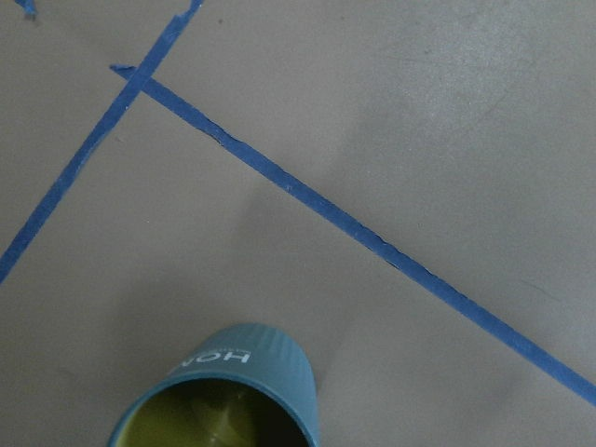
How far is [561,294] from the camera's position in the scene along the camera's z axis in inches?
9.99

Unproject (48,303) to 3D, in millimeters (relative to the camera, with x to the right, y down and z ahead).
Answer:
(-150, 49, 258)

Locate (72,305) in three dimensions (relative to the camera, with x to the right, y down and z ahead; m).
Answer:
(-0.136, 0.050, 0.258)

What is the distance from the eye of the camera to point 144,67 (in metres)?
0.26

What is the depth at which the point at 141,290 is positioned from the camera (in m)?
0.26

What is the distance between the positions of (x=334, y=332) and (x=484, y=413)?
0.10m

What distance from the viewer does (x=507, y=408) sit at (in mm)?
253

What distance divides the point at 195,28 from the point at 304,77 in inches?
2.88

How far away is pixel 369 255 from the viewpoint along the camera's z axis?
25.6 cm

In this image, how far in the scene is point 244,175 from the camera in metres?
0.26

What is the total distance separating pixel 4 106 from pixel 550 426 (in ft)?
1.25

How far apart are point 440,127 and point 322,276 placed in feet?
0.37

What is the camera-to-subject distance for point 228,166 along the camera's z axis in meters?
0.26

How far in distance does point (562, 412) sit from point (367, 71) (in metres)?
0.23

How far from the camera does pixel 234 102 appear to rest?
10.21 inches

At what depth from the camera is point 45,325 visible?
258 mm

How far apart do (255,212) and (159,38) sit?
0.396 feet

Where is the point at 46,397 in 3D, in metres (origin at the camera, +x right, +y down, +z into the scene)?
(-0.152, 0.105, 0.257)
